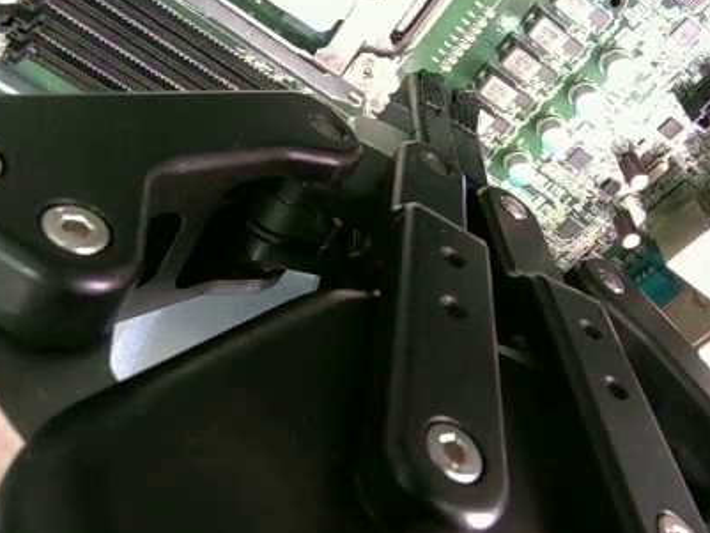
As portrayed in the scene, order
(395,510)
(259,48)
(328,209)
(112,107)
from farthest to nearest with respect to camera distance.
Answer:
(259,48)
(328,209)
(112,107)
(395,510)

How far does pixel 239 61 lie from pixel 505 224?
0.377 feet

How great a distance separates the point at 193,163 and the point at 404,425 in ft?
0.16

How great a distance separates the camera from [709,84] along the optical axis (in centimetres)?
20.1

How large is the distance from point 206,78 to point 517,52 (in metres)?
0.09

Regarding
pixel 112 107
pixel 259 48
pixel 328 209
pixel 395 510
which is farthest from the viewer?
pixel 259 48

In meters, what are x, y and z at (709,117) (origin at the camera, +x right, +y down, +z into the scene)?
(0.101, -0.042, 0.198)

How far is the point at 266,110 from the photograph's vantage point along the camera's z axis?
0.12m

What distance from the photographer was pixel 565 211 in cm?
23.2

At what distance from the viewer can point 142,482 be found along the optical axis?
2.39 inches

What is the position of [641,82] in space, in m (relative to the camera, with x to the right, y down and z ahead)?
(0.084, -0.054, 0.204)

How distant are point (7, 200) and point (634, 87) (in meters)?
0.18

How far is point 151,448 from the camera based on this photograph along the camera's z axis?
6.4 centimetres

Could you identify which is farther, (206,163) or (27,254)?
(206,163)

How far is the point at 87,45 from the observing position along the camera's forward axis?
211 millimetres

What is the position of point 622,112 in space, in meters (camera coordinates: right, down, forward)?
(0.080, -0.046, 0.210)

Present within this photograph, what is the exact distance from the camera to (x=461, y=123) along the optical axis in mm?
158

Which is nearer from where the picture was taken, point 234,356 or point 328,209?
point 234,356

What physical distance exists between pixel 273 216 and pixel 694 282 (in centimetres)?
14.9

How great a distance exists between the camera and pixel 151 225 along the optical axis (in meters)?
0.10

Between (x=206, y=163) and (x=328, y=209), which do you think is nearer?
(x=206, y=163)

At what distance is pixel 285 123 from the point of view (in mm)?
117

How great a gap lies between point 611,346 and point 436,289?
3.0 cm
